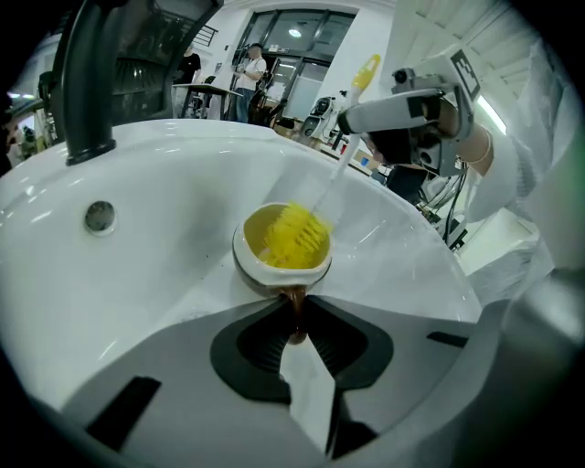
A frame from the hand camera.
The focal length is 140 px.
1. I want the one farther from the camera, point (x=261, y=116) or the brush at (x=298, y=233).
Point (x=261, y=116).
2. Are the camera and the cup at (x=246, y=266) separated by more than 200 mm?
No.
3. dist the cup at (x=246, y=266) to the brush at (x=298, y=233) (millimeters)? No need to be exact.
About 53 mm.
4. Depth of point (x=229, y=130) from the viewer (millimeters)? No need to be exact.
About 178 mm.
5. is point (x=306, y=283) closer than 50 mm to the camera
No.
6. Report the depth value at point (x=302, y=301). Give it in millimeters. No need to be exact.
About 94 mm.
7. Which sits in front relative to the camera, point (x=264, y=218) or point (x=255, y=260)?
Point (x=255, y=260).
